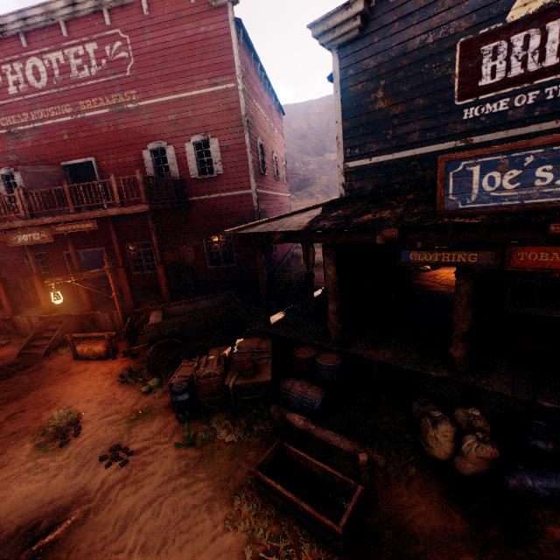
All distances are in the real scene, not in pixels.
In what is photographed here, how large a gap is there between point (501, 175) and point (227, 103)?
34.8ft

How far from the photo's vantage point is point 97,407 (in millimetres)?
6922

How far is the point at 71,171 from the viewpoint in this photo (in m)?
14.5

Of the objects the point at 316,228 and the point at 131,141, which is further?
the point at 131,141

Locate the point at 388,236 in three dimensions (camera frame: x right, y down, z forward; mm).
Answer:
(1759, -705, 4559)

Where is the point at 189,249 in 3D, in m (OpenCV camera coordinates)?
(-4.24, -1.41, 13.11)

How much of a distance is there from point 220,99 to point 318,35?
19.8 ft

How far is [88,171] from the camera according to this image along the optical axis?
51.3 feet

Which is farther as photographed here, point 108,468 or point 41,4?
point 41,4

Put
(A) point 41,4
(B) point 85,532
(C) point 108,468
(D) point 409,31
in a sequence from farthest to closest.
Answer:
(A) point 41,4, (D) point 409,31, (C) point 108,468, (B) point 85,532

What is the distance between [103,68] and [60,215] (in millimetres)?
6619

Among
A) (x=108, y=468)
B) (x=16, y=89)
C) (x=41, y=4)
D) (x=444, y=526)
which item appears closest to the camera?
(x=444, y=526)

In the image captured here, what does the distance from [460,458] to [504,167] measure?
4299 mm

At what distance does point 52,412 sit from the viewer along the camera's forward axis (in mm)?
6938

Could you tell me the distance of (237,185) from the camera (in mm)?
11977

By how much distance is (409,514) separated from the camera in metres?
3.83

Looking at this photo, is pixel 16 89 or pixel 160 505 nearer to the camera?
pixel 160 505

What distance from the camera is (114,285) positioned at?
8.50 m

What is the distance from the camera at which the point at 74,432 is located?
610 cm

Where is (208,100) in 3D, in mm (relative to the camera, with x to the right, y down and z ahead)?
(-2865, -7225, 11250)

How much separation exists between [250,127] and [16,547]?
43.1ft

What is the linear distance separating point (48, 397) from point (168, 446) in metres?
4.62

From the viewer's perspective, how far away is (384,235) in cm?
459
